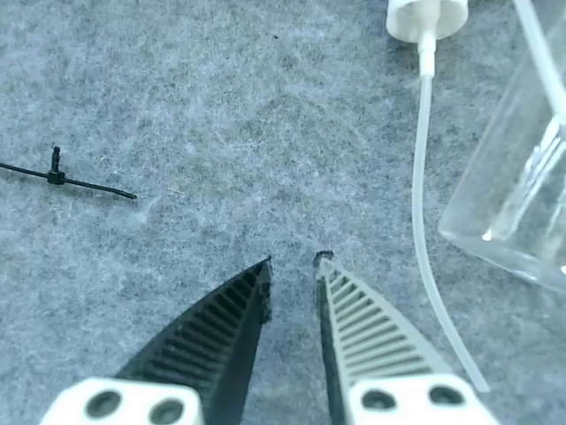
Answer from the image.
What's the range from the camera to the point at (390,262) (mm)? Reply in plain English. The z-distance from the camera to the point at (390,262) is 129 mm.
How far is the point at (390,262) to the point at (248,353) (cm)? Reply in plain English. The distance from the point at (390,262) to the point at (248,353) is 5.4 cm.
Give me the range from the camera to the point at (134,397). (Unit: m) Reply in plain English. The camera sees the point at (134,397) at a depth of 0.071 m.
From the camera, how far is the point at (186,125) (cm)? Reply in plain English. The range from the camera to the point at (186,125) is 14.6 cm.
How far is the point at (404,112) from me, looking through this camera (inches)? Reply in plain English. Seen from the camera, the point at (404,112) lies at a depth of 5.1 in.
